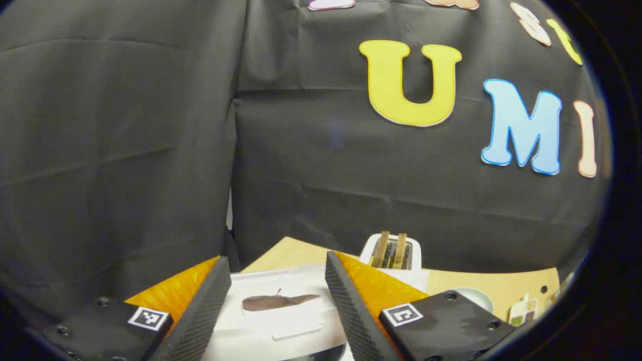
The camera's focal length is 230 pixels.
- Using depth, how far is pixel (x=372, y=317) from pixel (x=96, y=66)? A rough figure will do.
- 26 inches
- How far away does pixel (x=372, y=317) sit from the point where this was shot? A rough figure will do.
- 3 inches
- How much distance separates the camera from pixel (x=96, y=66)? A rough figure will do.
- 9 inches
- What is the depth value of pixel (x=205, y=175)? A rough figure will do.
- 24 inches
- farther from camera: pixel (x=413, y=120) or pixel (x=208, y=138)?
- Pixel (x=208, y=138)
- Not the pixel distance, the real one: how far is pixel (x=112, y=48) from pixel (x=208, y=138)? A rough figure will do.
- 17 inches
- distance from camera to pixel (x=147, y=146)? A rough figure will do.
- 17 inches
